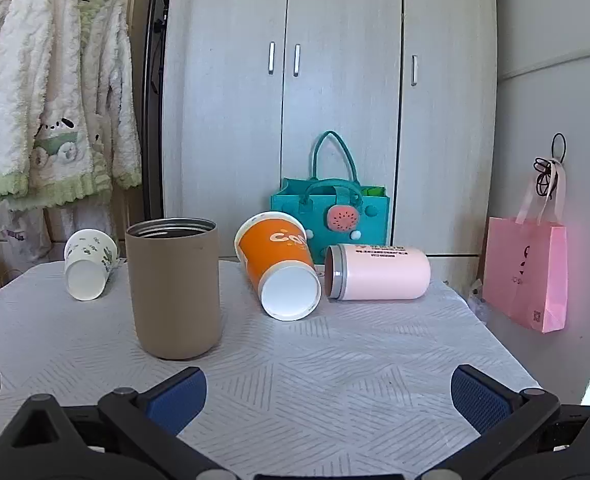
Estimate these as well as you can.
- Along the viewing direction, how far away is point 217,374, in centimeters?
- 27.5 centimeters
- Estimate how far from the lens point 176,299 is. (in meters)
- 0.273 meters
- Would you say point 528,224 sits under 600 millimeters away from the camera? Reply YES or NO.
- NO
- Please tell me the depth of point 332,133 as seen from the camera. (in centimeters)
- 104.5 centimeters
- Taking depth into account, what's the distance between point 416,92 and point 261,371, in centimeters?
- 105.2 centimeters
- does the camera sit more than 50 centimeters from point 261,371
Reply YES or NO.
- NO
